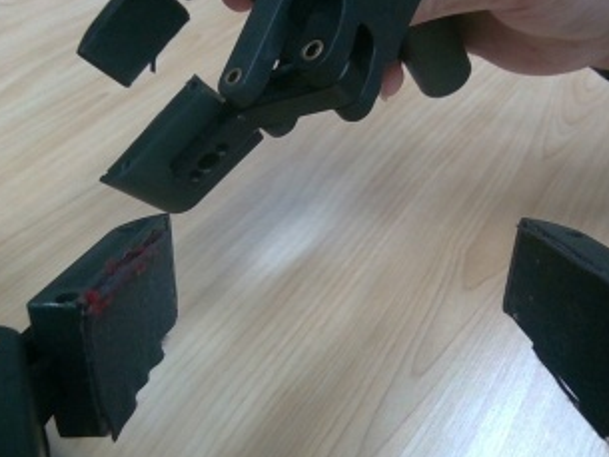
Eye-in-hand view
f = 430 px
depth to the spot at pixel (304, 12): 10.3 cm
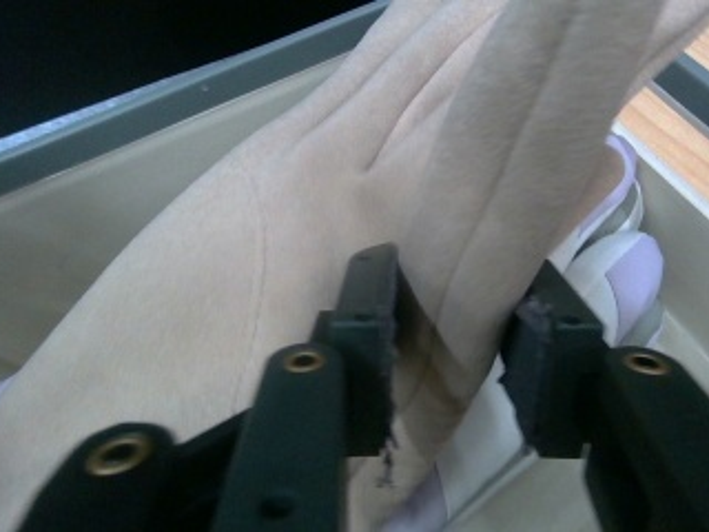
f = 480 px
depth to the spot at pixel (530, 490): 15.7 cm
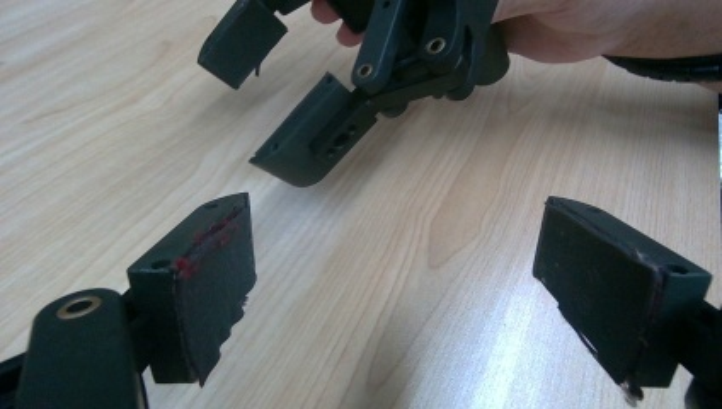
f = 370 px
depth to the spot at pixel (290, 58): 24.9 cm
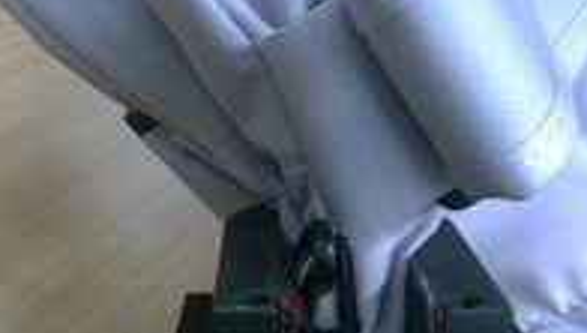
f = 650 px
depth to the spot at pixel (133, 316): 20.8 cm
